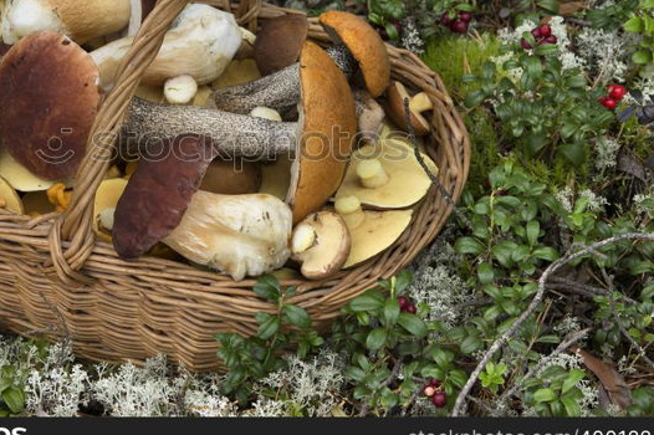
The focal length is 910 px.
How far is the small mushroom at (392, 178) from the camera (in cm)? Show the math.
Endpoints: (346, 172), (437, 172)
Physical span ≈ 26.9 cm
Apparent span = 437 - 346 = 91 px
Depth = focal length * physical span / apparent span = 910 * 26.9 / 91 = 269.0 cm
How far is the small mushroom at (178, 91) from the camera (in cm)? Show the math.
Endpoints: (163, 89), (198, 89)
Physical span ≈ 10.7 cm
Apparent span = 198 - 163 = 35 px
Depth = focal length * physical span / apparent span = 910 * 10.7 / 35 = 278.2 cm
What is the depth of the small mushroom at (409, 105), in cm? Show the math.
Endpoints: (392, 81), (428, 133)
Physical span ≈ 20.6 cm
Apparent span = sqrt((428 - 392)^2 + (133 - 81)^2) = 63 px
Depth = focal length * physical span / apparent span = 910 * 20.6 / 63 = 297.6 cm
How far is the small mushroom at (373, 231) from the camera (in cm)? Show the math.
Endpoints: (334, 209), (412, 209)
Physical span ≈ 22.0 cm
Apparent span = 412 - 334 = 78 px
Depth = focal length * physical span / apparent span = 910 * 22.0 / 78 = 256.7 cm
